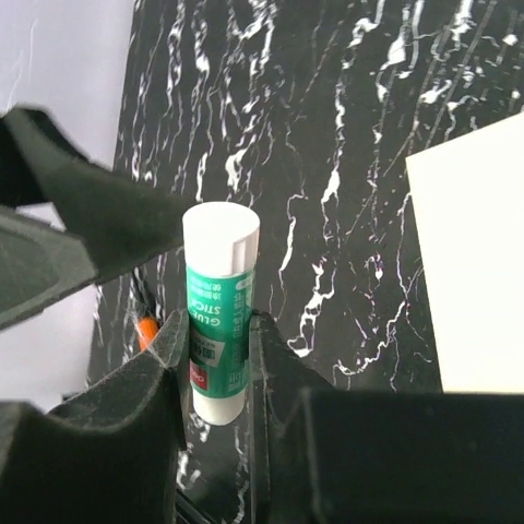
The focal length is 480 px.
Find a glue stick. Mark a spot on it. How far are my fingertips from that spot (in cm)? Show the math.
Where the fingertips would meet: pixel (222, 323), depth ≈ 14.9 cm
Glue stick: pixel (218, 223), depth ≈ 12.2 cm
Forward = object depth - fingertip depth = 12.2 - 14.9 = -2.7 cm
Right of the fingertips ≈ 0.0 cm
Down from the fingertips ≈ -2.9 cm
Total distance = √(forward² + right² + down²) = √((-2.7)² + 0.0² + (-2.9)²) = 4.0 cm
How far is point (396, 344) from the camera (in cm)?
34.2
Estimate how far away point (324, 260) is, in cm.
39.1
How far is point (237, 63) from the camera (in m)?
0.482
